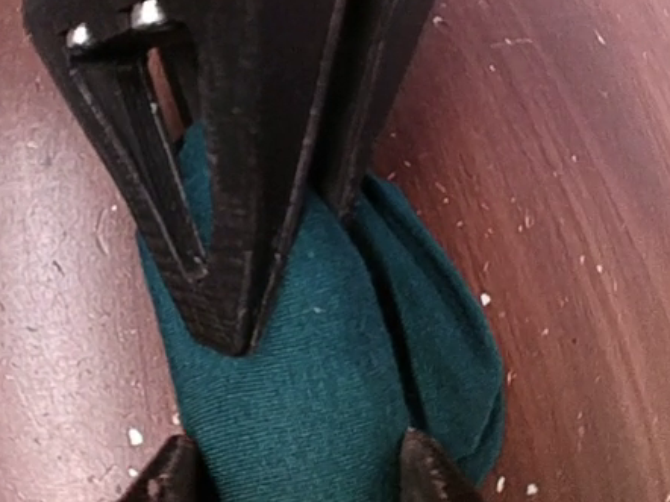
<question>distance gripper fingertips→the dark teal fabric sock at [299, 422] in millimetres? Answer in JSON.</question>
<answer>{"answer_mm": 16}</answer>
